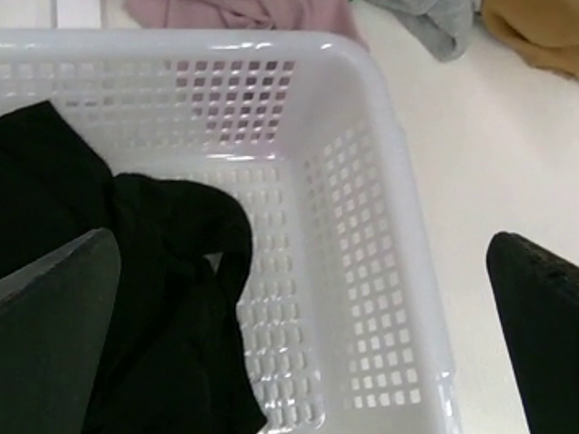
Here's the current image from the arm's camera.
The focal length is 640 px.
please estimate depth for the spot at <373, 104>
Measure in meters. Return JSON. Answer: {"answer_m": 0.364}
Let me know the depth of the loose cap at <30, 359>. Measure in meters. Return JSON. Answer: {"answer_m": null}
Is there a black garment in this image? Return JSON. Answer: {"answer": true}
